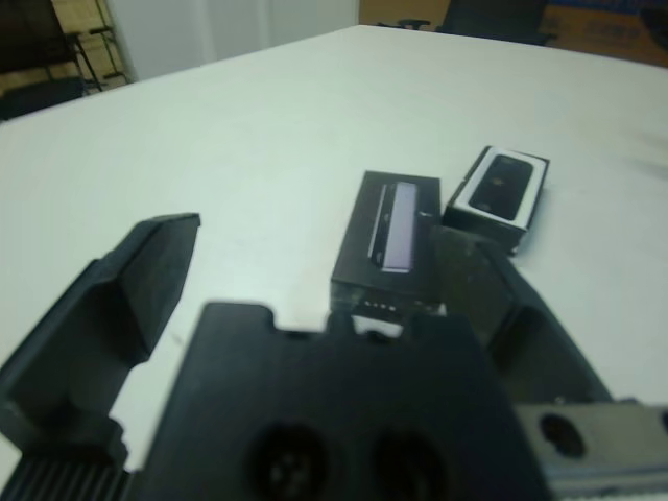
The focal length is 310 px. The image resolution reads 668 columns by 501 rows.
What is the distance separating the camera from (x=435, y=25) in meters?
1.719

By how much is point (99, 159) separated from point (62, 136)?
9.9 centimetres

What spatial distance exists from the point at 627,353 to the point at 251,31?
3.127 m

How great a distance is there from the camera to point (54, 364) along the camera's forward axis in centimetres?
5.6

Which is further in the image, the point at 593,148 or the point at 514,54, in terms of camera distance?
the point at 514,54

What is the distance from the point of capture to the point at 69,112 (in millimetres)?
412

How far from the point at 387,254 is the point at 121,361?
126mm

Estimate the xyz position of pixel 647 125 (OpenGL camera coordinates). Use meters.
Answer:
(0.394, 0.150, -0.349)

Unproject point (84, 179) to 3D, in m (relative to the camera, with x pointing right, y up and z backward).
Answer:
(-0.210, 0.066, -0.277)

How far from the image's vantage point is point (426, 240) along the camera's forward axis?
170 mm

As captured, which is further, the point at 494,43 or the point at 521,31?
the point at 521,31

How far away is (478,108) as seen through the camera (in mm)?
389

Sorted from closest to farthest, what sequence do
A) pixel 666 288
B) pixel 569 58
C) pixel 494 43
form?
pixel 666 288, pixel 569 58, pixel 494 43

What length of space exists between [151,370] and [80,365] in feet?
0.308

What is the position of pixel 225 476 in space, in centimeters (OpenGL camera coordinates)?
(-1.1, -2.7, -3.6)

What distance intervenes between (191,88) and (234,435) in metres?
0.547

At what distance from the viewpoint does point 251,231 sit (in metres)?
0.218

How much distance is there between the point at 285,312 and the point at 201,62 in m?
2.859

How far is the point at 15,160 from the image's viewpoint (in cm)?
31.1

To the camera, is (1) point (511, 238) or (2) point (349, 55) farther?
(2) point (349, 55)

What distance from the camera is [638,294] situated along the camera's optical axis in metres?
0.171

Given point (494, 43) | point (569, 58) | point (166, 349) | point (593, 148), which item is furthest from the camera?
point (494, 43)

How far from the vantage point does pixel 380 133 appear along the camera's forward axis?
0.337 metres
